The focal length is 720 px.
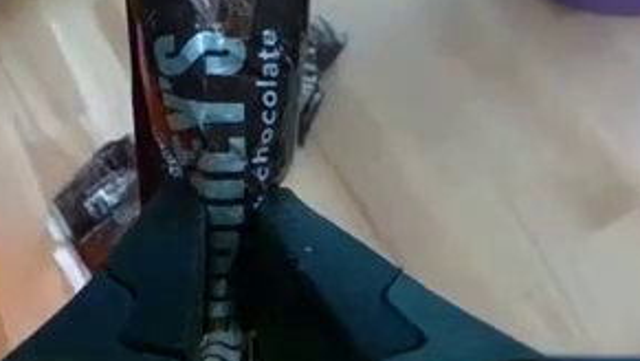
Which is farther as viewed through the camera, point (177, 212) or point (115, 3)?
point (115, 3)

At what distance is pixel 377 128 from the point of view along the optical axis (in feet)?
1.251

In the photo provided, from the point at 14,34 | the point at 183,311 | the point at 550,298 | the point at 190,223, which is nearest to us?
the point at 183,311

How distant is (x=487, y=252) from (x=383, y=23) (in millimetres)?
133

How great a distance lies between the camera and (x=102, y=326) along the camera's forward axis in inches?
2.50

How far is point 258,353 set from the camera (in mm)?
98

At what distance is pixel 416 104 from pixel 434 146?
0.96 inches

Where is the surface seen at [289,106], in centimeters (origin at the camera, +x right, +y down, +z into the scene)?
(-0.4, -1.0, 10.2)

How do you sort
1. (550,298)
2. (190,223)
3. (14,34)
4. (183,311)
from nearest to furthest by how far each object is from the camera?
1. (183,311)
2. (190,223)
3. (550,298)
4. (14,34)

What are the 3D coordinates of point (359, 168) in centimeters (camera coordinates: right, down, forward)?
(1.9, -0.7, 37.4)

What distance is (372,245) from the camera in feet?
1.181

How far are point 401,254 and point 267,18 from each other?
10.70 inches

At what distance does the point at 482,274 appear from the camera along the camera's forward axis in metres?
0.354

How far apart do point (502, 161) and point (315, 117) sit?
93 millimetres

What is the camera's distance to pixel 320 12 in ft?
1.333

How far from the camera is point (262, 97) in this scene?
9.7cm

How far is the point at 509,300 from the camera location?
1.149 feet

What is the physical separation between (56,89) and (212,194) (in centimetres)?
33.2

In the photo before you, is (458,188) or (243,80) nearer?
(243,80)

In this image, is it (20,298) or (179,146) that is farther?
(20,298)

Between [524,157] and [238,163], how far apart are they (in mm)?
296

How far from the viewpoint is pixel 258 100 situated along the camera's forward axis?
0.318 ft

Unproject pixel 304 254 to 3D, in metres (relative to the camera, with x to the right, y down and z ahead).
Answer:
(-0.002, 0.008, 0.082)
